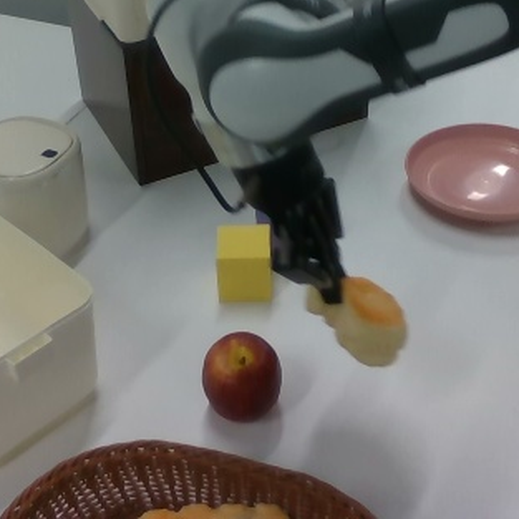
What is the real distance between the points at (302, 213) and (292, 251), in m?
0.037
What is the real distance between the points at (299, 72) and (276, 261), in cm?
25.0
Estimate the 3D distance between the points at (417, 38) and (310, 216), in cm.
28.5
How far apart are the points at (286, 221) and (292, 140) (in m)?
0.173
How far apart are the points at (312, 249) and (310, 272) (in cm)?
3.4
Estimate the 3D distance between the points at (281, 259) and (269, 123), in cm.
21.0
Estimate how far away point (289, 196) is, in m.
0.862
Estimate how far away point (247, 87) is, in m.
0.688
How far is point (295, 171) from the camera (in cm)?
85.7
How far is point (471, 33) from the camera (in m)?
0.628
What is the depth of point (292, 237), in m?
0.875
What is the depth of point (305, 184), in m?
0.864
